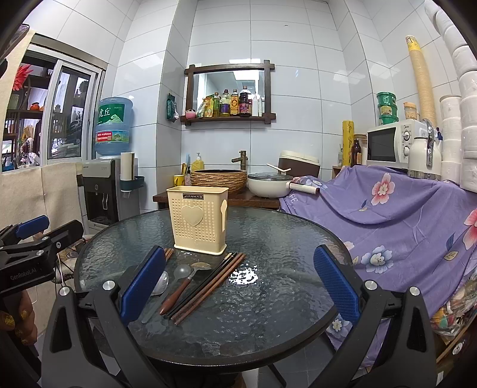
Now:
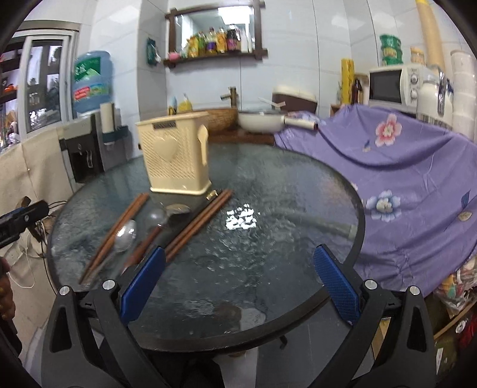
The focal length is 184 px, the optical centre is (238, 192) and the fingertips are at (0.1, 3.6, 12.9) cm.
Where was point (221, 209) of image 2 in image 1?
[237, 268]
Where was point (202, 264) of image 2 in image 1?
[224, 308]
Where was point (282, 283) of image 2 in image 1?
[284, 322]
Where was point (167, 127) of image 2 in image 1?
[195, 198]
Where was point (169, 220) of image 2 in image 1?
[196, 274]
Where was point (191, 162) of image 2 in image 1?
[213, 228]
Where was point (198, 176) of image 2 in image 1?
[218, 241]
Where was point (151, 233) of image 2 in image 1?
[182, 283]
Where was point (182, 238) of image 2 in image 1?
[208, 289]
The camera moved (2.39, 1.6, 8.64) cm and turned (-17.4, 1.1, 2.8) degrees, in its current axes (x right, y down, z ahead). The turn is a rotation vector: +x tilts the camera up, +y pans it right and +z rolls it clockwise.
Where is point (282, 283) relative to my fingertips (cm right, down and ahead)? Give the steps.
Same point in image 1: (284, 322)
Lens distortion: too large to triangulate
Depth by eye ~ 17.8 cm
Right of the camera ~ 4.8 cm
Down from the camera ~ 9.8 cm
Offset = (right, down, depth) - fingertips = (4.8, 9.8, 17.8) - (0.1, 3.6, 12.9) = (4.7, 6.2, 4.9) cm
Between the fingers? no
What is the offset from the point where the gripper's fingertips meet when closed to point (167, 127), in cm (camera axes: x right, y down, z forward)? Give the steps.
Same point in image 1: (195, 198)
Lens distortion: too large to triangulate
Depth by eye ~ 30.6 cm
Right of the camera ~ -13.0 cm
Down from the camera ~ -11.9 cm
Offset = (right, down, depth) - fingertips = (-13.0, -11.9, 30.6) - (0.1, 3.6, 12.9) = (-13.1, -15.5, 17.7) cm
Between the fingers? no
